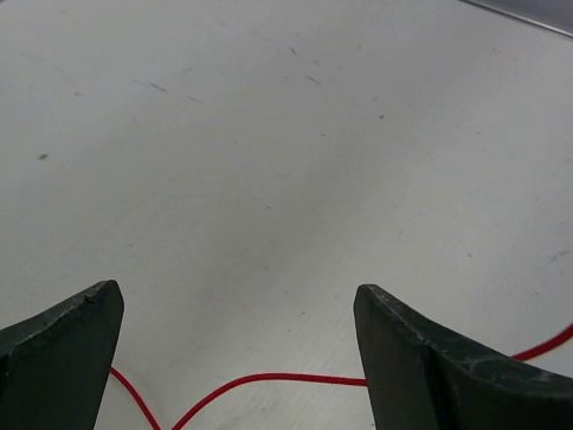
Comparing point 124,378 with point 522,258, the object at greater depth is point 522,258.
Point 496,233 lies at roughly 319 millimetres from the camera.
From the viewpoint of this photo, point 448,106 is 392 millimetres away.
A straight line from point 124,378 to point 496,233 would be 253 millimetres long.
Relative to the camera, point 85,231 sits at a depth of 310 millimetres.
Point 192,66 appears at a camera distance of 415 millimetres.
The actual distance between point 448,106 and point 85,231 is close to 298 millimetres.
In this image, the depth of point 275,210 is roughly 325 millimetres.
